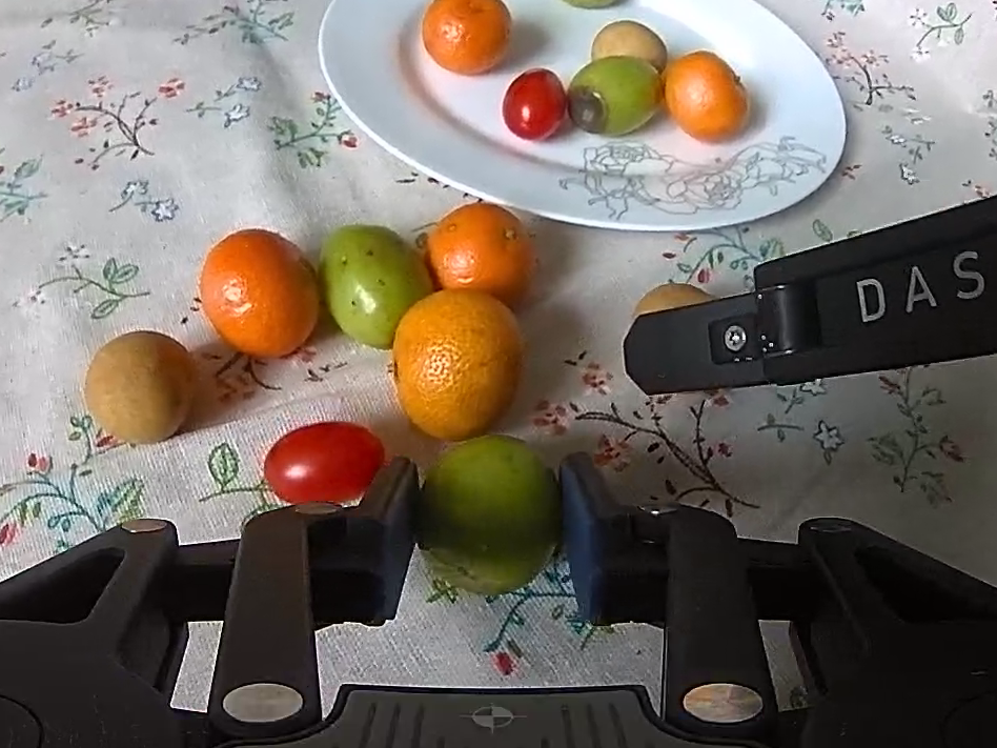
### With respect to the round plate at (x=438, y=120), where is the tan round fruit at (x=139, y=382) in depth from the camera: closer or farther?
Closer.

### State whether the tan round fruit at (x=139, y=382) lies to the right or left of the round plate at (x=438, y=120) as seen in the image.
Left.

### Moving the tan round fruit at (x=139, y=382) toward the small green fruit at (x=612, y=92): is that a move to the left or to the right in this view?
Right.

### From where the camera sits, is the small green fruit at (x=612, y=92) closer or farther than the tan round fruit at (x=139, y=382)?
Farther.

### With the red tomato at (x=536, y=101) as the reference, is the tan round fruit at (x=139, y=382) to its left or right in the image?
Left.

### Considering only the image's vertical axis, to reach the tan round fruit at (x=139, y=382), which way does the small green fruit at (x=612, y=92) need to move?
Down.

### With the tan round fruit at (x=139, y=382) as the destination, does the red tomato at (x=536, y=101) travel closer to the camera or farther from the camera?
Closer.

